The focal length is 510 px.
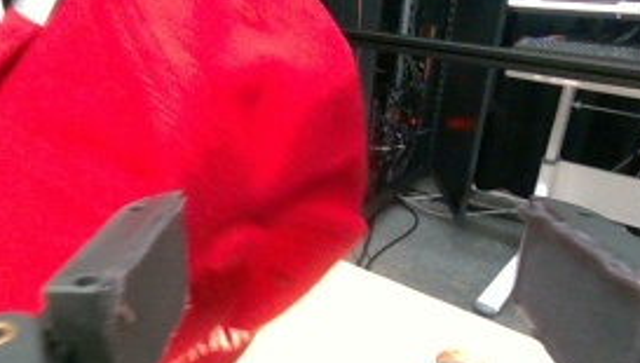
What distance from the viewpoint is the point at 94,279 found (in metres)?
0.067

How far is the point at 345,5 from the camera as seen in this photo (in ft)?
5.329

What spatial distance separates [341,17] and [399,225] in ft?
2.708

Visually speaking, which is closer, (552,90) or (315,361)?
(315,361)

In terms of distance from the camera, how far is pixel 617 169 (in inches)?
74.44

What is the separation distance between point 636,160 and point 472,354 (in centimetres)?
165.0

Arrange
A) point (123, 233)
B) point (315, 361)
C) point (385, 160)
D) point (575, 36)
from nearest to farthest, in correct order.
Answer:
point (123, 233) < point (315, 361) < point (575, 36) < point (385, 160)

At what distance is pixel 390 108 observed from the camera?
6.873 ft

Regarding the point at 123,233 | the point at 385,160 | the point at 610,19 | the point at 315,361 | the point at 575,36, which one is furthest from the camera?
the point at 385,160

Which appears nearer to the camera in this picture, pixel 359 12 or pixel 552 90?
pixel 359 12

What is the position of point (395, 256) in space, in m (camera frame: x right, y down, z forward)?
(0.265, 0.269, 1.809)

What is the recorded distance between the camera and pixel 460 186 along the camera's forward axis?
5.881 ft

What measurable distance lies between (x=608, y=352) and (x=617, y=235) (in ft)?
0.070

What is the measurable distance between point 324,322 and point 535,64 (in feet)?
2.546

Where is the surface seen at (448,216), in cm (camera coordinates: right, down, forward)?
(52.8, 14.7, 210.8)

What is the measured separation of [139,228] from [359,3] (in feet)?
5.267

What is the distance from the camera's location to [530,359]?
1.675ft

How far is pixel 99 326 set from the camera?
0.212 ft

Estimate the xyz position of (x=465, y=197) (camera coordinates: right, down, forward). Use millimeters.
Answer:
(489, 58, 1737)

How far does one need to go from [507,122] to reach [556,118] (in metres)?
0.623

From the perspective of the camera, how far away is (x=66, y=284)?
0.065m

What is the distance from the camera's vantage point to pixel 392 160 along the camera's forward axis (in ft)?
6.664
